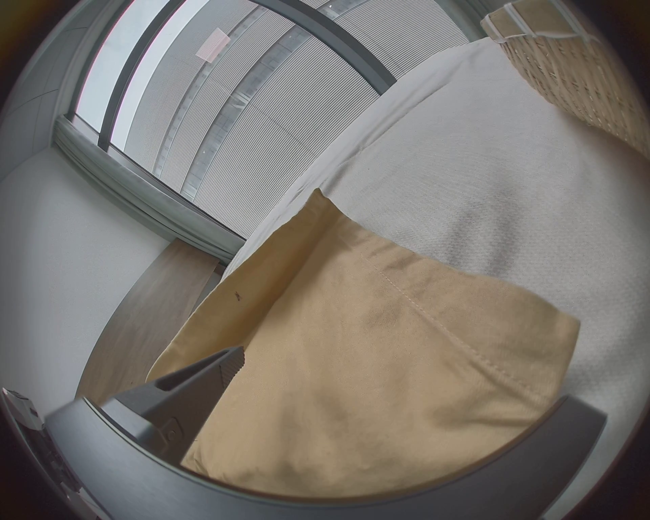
Q: Need depth of the spot at pixel (360, 227) from the camera. Give it in millimetres. A rough figure will do. Say it as you would aloud.
A: One hundred forty-two millimetres
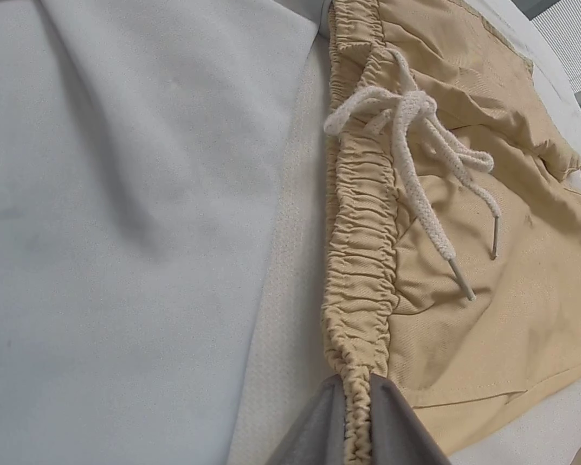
Q: Need depth of the spot at pixel (543, 456) from the camera. Give it in millimetres. A rough figure will do. Say it as you would aloud.
A: One hundred forty millimetres
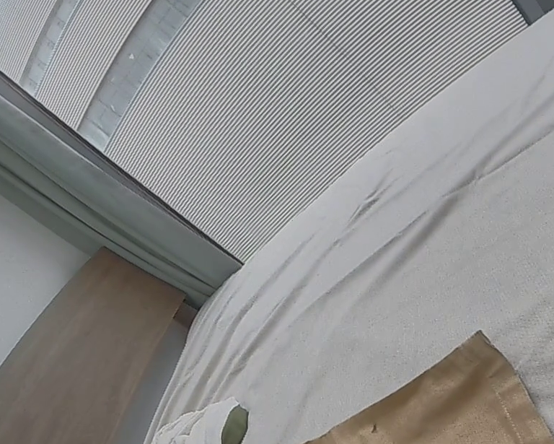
Q: Need depth of the spot at pixel (286, 121) from the camera. Give it in millimetres. A rough figure will do. Say it as you would aloud.
A: One thousand three hundred twenty-three millimetres
